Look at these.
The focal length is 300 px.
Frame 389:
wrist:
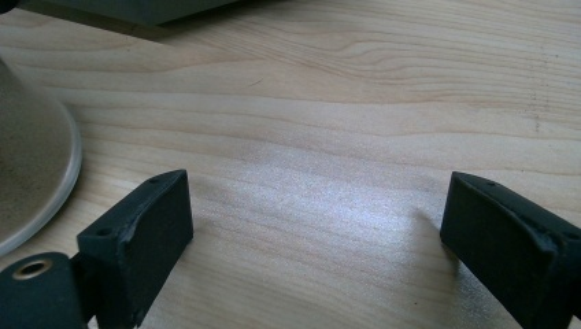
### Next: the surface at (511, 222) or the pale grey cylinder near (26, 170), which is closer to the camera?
The surface at (511, 222)

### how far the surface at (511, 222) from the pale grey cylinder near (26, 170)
About 7.1 in

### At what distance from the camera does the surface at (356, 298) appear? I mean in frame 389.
About 4.8 in

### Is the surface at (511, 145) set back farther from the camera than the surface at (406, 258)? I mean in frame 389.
Yes

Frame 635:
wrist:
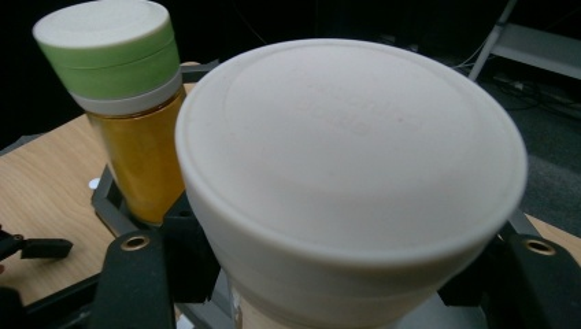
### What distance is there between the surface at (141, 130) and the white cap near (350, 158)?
About 5.1 in

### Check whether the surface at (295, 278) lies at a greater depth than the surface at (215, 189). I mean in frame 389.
No

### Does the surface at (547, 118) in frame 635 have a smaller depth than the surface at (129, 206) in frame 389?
No

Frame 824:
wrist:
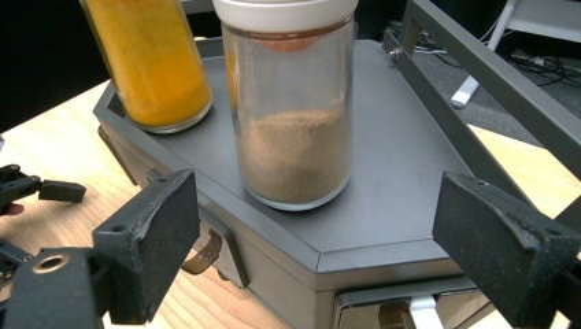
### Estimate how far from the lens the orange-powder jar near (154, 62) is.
About 7.1 in

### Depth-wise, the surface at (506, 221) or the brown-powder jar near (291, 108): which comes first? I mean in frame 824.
The surface at (506, 221)

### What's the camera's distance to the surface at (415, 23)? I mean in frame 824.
About 9.2 in

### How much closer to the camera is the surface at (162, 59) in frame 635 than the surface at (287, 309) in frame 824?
1.5 in

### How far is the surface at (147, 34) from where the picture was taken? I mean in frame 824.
About 6.7 in

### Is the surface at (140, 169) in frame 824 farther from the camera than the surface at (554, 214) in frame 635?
No

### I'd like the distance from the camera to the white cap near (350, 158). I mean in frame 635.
About 2.2 in

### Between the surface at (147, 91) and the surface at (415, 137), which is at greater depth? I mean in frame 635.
The surface at (147, 91)

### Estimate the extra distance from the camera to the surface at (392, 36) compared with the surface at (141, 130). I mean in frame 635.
About 94.5 in

